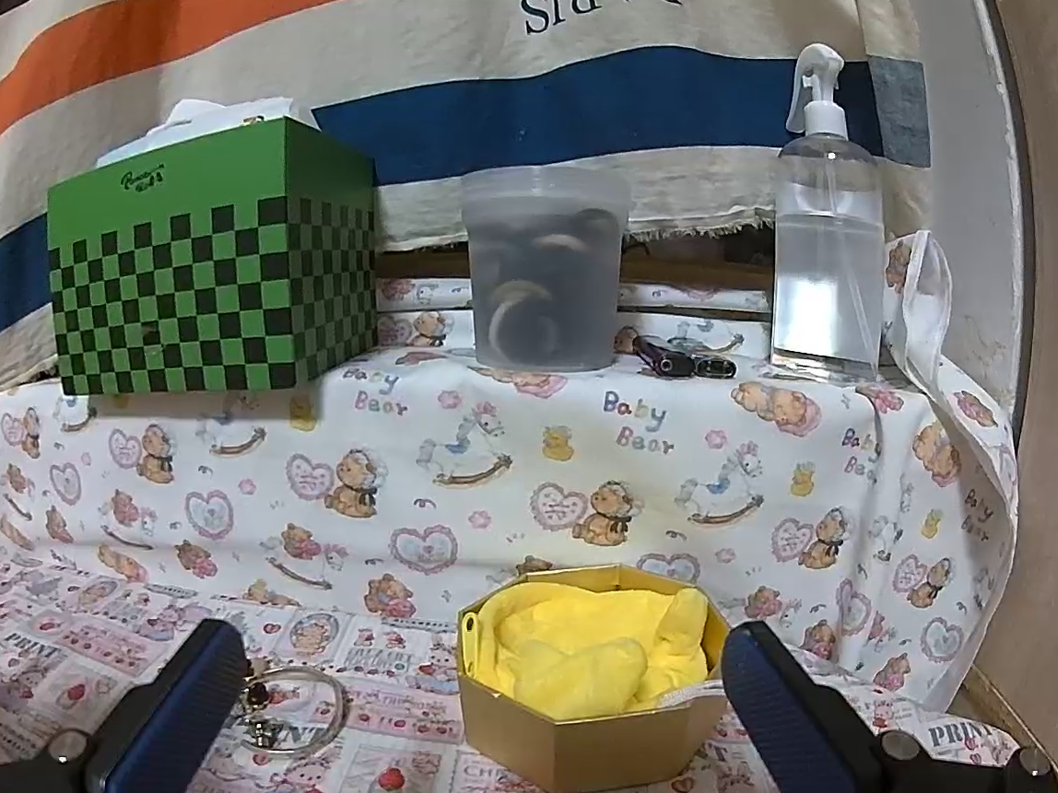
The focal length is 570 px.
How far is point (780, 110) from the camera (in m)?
0.28
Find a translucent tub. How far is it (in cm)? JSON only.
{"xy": [544, 271], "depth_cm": 26.7}
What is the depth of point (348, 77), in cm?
30.1
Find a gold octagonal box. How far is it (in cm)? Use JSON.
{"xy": [586, 710], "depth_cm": 18.8}
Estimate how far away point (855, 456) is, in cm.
25.5
